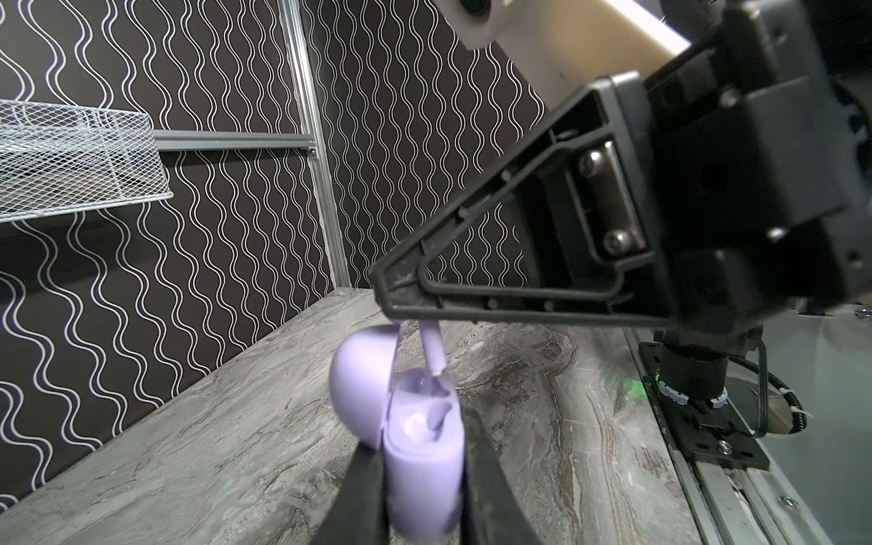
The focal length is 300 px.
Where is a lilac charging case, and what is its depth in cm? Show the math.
Pixel: (401, 415)
Edge pixels: (365, 443), (460, 417)
Apparent size = sqrt((460 - 365)^2 + (443 - 417)^2) = 98 px
Physical size: about 2.3 cm
Distance = focal length * physical size / apparent size = 300 * 2.3 / 98 = 7.0 cm
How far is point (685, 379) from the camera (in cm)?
36.2
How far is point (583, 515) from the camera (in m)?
0.284
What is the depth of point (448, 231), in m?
0.089
